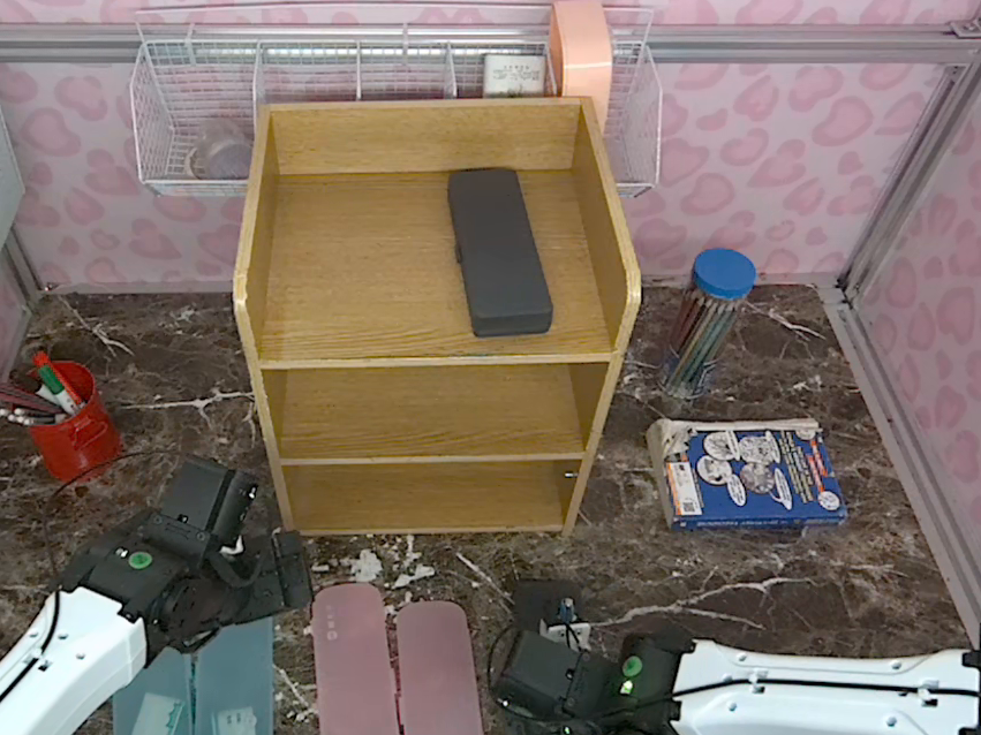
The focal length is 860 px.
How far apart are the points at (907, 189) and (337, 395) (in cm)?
79.6
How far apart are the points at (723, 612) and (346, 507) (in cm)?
42.5
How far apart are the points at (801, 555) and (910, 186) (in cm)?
50.9
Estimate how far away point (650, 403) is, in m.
1.105
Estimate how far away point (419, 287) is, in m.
0.787
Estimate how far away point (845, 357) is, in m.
1.154
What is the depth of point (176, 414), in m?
1.105
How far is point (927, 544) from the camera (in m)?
0.974
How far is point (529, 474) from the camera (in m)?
1.004
